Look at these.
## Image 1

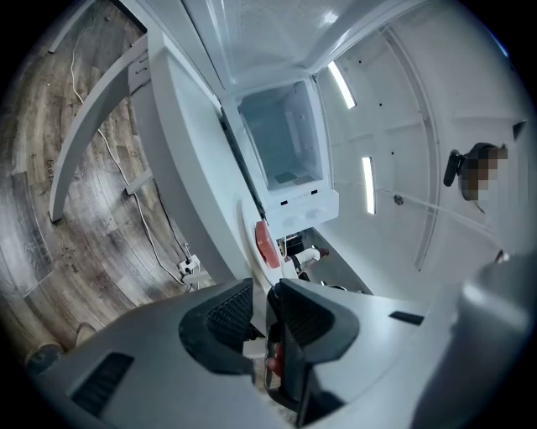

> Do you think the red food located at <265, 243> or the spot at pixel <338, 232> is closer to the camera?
Should be the red food located at <265, 243>.
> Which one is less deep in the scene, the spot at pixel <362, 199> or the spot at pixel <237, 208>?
The spot at pixel <237, 208> is nearer.
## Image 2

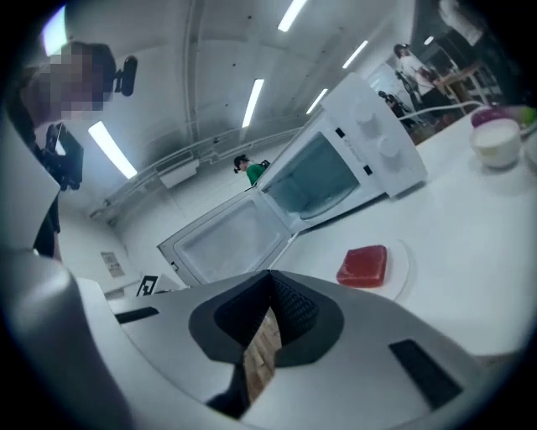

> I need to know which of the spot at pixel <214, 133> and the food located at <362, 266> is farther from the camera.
The spot at pixel <214, 133>, by depth.
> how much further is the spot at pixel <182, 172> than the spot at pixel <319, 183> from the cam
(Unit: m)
Close to 2.00 m.
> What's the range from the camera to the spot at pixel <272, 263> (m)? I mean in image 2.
The depth is 0.38 m.
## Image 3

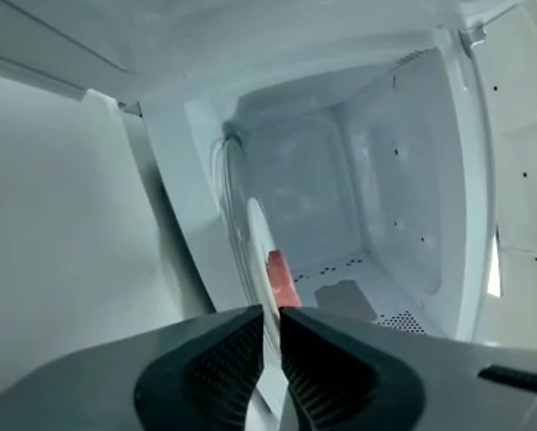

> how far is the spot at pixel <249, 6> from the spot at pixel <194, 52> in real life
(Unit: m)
Approximately 0.03 m.
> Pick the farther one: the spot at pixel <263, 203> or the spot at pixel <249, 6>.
The spot at pixel <263, 203> is further.
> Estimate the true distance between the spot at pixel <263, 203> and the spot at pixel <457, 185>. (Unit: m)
Around 0.29 m.
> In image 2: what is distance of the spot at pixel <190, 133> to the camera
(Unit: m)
Looks like 2.35 m.
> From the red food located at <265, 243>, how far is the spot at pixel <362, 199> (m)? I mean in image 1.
It's about 3.95 m.
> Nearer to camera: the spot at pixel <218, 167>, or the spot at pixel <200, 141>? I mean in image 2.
The spot at pixel <200, 141> is closer to the camera.
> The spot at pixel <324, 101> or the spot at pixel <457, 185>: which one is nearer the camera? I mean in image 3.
That's the spot at pixel <457, 185>.
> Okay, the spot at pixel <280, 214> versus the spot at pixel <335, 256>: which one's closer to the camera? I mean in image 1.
Going with the spot at pixel <280, 214>.
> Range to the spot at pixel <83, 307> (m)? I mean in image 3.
0.08 m.
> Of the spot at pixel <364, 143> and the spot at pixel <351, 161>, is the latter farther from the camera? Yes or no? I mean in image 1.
Yes
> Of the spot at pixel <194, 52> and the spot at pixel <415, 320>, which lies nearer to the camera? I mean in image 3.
The spot at pixel <194, 52>, it seems.
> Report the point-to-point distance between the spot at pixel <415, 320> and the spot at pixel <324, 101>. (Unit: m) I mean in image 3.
~0.31 m
